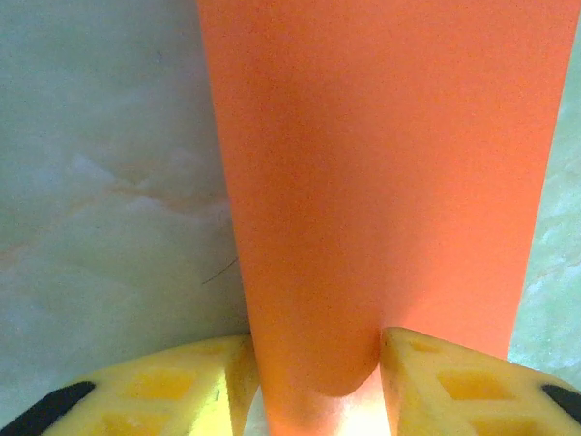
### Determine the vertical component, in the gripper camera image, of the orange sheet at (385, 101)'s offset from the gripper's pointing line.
Nudge it 5.3 cm up.

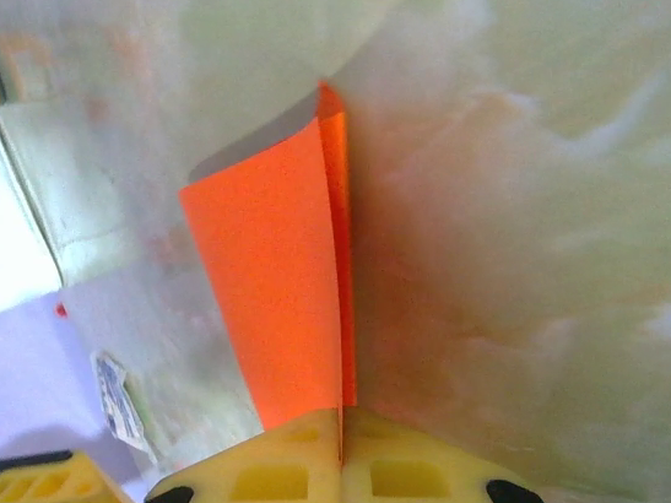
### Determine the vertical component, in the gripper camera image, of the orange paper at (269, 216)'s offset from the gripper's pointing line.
Nudge it 3.0 cm up.

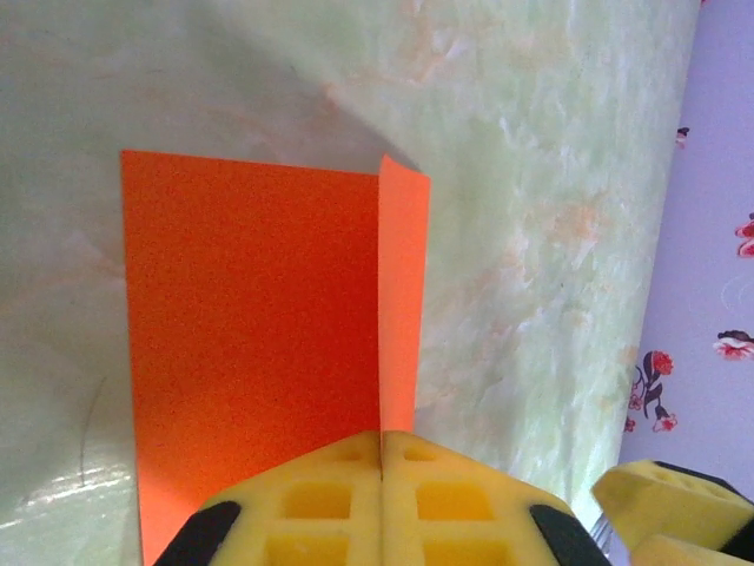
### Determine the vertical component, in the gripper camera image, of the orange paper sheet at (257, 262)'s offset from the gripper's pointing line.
Nudge it 2.2 cm up.

